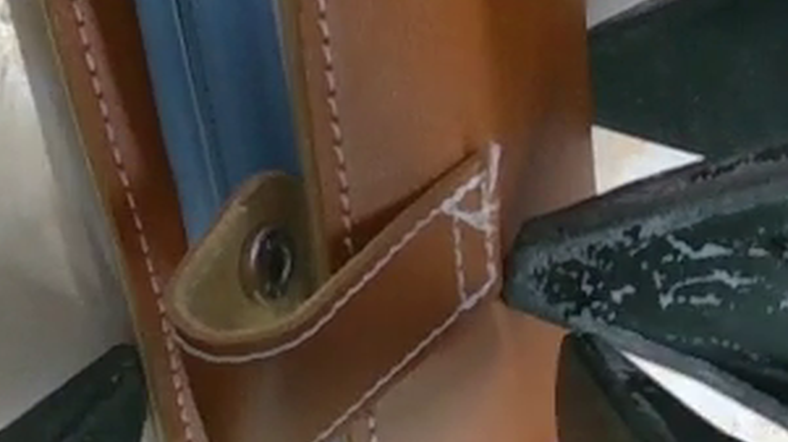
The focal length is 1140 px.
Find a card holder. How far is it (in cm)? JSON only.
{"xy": [331, 336], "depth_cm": 13.2}
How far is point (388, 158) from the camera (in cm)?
13.2
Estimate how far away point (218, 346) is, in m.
0.12
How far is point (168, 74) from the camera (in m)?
0.14
